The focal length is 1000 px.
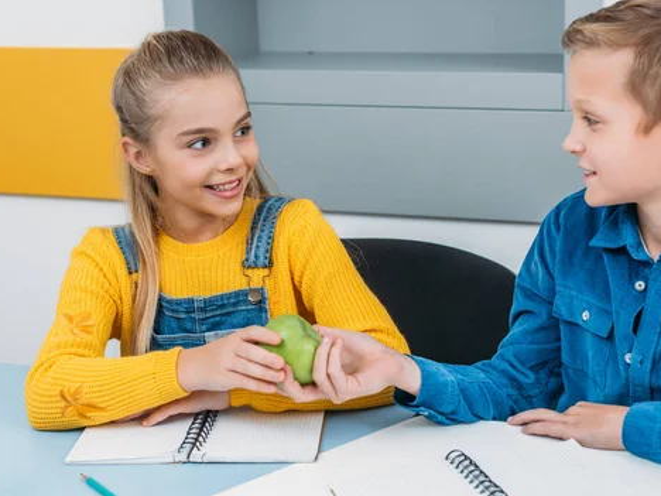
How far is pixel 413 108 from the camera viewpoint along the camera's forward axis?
6.98 ft

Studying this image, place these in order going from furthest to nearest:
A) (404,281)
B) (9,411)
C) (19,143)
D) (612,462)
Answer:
(19,143) → (404,281) → (9,411) → (612,462)

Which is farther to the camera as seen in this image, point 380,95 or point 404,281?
point 380,95

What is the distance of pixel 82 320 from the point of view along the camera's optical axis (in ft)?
4.67

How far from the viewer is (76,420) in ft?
4.16

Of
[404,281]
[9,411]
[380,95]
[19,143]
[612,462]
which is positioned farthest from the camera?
[19,143]

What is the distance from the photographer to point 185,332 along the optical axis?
1502 millimetres

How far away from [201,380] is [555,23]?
1343 mm

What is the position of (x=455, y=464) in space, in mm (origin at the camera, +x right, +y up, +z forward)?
(134, -232, 1079)

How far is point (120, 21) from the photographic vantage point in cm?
237

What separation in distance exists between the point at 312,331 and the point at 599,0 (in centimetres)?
107

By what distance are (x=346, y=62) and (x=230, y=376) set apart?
122cm

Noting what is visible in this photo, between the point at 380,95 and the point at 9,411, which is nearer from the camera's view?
the point at 9,411

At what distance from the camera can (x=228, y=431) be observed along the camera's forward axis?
1219 mm

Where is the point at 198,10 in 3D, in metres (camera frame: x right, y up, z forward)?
(-0.30, 0.54, 2.28)

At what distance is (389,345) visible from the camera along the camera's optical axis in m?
1.38

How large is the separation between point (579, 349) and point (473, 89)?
2.81 feet

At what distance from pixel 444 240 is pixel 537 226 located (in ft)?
0.72

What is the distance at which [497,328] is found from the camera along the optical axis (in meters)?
1.65

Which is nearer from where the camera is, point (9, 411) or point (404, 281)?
point (9, 411)

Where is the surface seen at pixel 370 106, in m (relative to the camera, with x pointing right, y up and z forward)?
(0.09, 0.31, 2.17)

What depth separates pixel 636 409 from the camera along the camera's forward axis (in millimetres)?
1124

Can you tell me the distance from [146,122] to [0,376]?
421 millimetres
